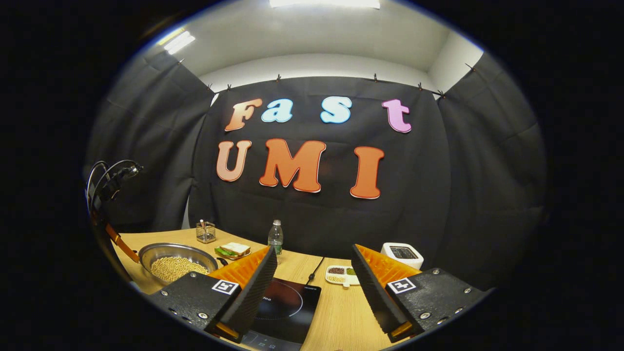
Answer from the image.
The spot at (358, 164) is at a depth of 727 millimetres.
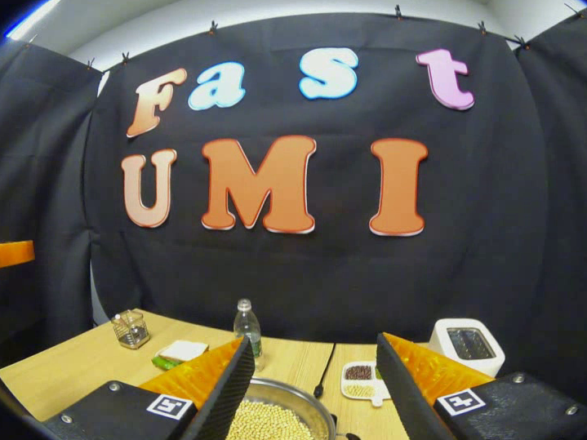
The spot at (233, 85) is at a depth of 671 millimetres.
